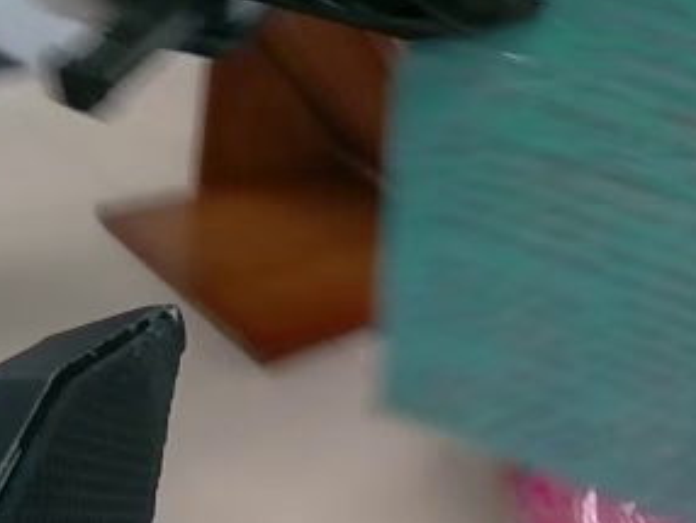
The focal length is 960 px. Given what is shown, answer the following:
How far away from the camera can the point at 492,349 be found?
26.1cm

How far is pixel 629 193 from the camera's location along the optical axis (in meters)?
0.224

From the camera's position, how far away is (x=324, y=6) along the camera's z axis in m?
0.224

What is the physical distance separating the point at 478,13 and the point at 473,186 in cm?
4.6

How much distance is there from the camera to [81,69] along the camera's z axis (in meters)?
0.221

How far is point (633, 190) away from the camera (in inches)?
8.77

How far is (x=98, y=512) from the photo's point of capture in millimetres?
81

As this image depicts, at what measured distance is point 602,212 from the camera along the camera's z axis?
0.750 ft

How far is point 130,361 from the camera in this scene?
0.296ft

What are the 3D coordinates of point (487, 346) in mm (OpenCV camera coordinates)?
(39, 23, 261)

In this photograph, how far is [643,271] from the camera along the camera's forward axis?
0.230 m

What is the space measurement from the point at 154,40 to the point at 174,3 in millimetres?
10

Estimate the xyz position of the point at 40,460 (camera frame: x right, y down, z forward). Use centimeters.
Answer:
(-2.2, 1.4, 7.0)

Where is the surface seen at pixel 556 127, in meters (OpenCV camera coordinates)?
(0.050, -0.032, 0.225)

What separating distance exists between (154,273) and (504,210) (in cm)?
30.3
